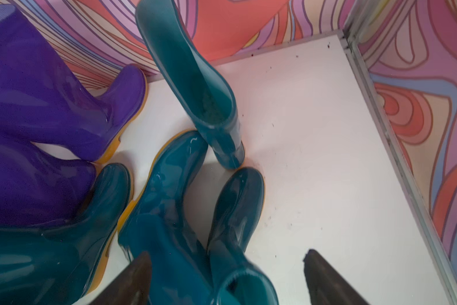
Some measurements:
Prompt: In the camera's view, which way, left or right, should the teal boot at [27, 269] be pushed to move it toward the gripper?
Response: Right.

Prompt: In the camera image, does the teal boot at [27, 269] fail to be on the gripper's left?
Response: No.

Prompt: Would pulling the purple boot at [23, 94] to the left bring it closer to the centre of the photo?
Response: No.

